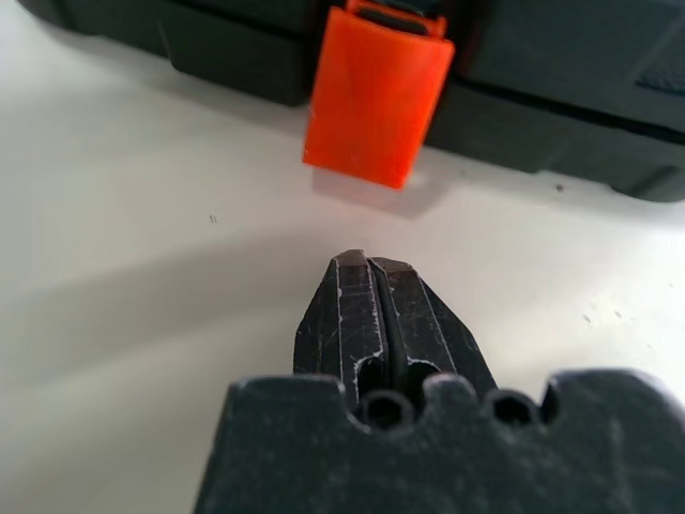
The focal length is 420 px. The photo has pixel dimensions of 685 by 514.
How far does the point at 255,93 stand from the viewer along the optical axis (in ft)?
0.424

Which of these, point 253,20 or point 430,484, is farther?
point 253,20

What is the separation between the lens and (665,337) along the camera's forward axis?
0.394 ft

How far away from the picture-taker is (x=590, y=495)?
4.7cm

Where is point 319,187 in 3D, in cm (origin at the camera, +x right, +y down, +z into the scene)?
(-0.5, -2.0, 12.5)

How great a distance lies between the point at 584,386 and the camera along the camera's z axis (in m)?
0.061

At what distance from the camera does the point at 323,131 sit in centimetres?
10.3

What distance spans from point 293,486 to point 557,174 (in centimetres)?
12.9

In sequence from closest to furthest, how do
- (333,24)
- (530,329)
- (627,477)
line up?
1. (627,477)
2. (333,24)
3. (530,329)

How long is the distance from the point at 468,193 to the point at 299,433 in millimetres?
99

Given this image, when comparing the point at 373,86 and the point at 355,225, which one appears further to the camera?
the point at 355,225

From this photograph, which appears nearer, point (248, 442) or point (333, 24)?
point (248, 442)

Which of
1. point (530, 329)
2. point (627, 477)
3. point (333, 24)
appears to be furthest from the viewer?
point (530, 329)

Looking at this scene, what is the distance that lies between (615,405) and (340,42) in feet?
0.271

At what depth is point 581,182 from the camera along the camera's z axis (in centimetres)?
14.1

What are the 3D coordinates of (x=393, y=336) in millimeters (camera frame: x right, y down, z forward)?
(9, 14, 69)

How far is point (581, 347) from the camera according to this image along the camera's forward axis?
0.119 m

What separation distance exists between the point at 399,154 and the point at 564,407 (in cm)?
6.7

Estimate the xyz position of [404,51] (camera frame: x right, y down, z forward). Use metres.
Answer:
(0.014, -0.043, 0.089)

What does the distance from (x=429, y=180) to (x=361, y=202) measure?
0.93 inches

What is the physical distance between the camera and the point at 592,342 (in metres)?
0.121

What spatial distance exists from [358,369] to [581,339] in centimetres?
8.9

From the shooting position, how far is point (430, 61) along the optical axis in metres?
0.089
